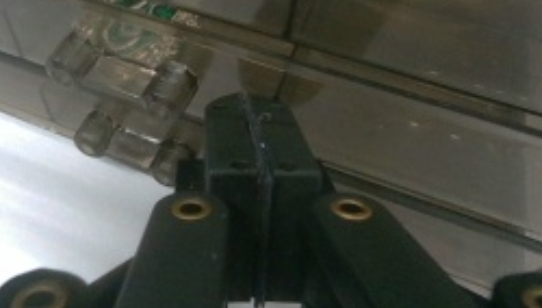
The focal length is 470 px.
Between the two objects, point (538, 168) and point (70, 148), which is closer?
point (538, 168)

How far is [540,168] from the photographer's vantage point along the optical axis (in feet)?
0.325

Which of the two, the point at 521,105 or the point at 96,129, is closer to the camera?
the point at 521,105

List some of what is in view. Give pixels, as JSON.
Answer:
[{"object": "clear handle", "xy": [124, 142]}]

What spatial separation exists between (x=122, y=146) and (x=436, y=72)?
0.091m

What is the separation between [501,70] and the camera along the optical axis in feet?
0.273

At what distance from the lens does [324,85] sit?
99 mm

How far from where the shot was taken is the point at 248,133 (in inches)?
3.43

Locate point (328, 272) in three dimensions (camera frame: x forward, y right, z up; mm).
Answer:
(69, 7, -16)

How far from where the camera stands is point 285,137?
3.40 inches

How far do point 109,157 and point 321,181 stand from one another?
9.3cm

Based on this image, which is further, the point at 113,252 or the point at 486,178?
the point at 113,252

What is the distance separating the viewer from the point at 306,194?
7.9cm

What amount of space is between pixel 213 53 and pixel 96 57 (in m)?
0.034

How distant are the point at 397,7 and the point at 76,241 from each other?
0.359 feet

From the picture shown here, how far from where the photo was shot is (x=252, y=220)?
8.0 cm

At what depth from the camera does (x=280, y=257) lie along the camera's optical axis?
0.268 ft

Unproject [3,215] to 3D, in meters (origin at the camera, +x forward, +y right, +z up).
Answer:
(0.137, -0.083, -0.020)
